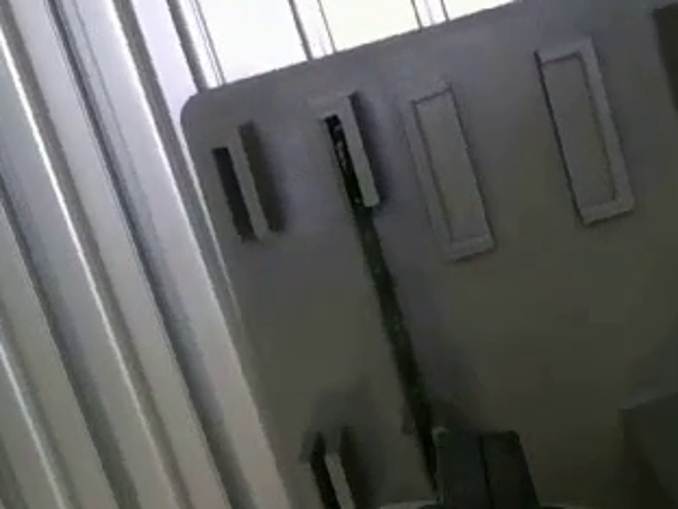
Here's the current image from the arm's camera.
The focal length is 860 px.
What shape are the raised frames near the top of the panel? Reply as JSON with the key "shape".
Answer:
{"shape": "rectangle"}
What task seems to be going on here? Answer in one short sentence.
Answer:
The robot seems to be putting a thin, dark part into a slotted grey panel or taking it out.
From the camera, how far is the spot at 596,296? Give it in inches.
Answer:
11.3 in
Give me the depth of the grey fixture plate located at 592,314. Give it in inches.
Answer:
11.3 in
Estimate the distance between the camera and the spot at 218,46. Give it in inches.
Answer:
11.5 in
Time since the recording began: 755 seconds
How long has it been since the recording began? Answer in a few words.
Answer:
755 seconds
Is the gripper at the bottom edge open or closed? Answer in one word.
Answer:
Closed
